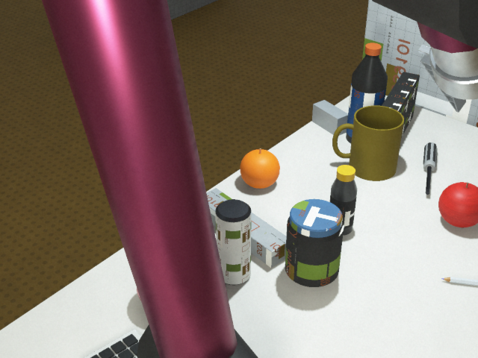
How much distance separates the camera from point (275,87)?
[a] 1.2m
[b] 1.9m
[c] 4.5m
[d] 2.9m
[d]
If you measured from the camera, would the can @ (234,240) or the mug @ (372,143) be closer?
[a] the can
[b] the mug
[a]
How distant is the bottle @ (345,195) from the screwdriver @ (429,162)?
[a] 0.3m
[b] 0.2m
[a]
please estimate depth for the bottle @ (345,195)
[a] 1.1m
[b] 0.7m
[a]
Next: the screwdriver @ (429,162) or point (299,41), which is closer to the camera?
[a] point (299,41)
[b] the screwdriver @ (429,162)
[b]
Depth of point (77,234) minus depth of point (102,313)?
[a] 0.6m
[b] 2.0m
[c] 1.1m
[c]
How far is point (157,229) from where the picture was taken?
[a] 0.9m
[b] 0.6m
[b]
